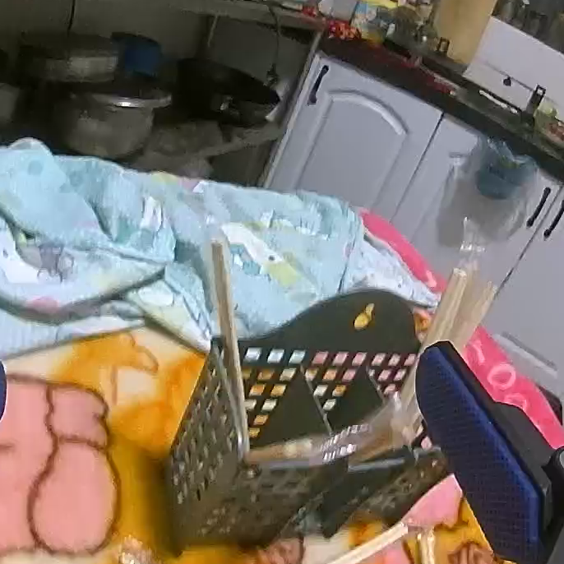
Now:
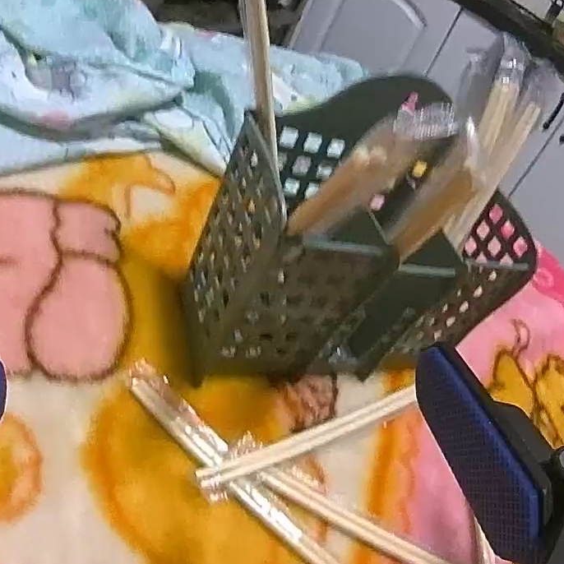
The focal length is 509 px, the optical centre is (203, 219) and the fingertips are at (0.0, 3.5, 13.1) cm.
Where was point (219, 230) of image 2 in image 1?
[198, 419]
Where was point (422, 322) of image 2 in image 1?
[374, 498]
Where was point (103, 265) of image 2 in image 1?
[93, 450]
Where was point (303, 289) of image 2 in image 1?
[275, 478]
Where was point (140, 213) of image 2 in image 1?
[125, 395]
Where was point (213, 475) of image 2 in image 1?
out of view
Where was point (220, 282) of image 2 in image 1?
[201, 465]
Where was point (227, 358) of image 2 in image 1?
[203, 534]
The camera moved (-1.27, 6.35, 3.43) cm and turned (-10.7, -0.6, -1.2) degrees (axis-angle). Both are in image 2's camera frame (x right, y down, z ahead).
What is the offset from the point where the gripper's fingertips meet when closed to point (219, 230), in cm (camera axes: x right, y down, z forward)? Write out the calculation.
Match in image 1: (198, 419)
Lens distortion: too large to triangulate
Estimated depth ≈ 25.0 cm
Right of the camera = (x - centre x) · depth / focal length = (219 - 203) · 25.0 / 509 = 0.8 cm
Down from the camera = (y - centre y) · depth / focal length = (230 - 219) · 25.0 / 509 = 0.5 cm
From the fingertips = (right, down, depth) - fingertips = (0.8, 0.5, 25.0) - (0.0, 3.5, 13.1) = (0.8, -3.0, 11.9) cm
If I closed now, would that point be between the fingertips? no
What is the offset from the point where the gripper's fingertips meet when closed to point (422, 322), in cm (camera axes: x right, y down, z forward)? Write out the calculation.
Match in image 1: (374, 498)
Lens distortion: too large to triangulate
Estimated depth ≈ 26.3 cm
Right of the camera ≈ 12.3 cm
Down from the camera ≈ 5.8 cm
From the fingertips = (right, down, depth) - fingertips = (12.3, 5.8, 26.3) - (0.0, 3.5, 13.1) = (12.3, 2.3, 13.2) cm
If I closed now, would that point be between the fingertips? no
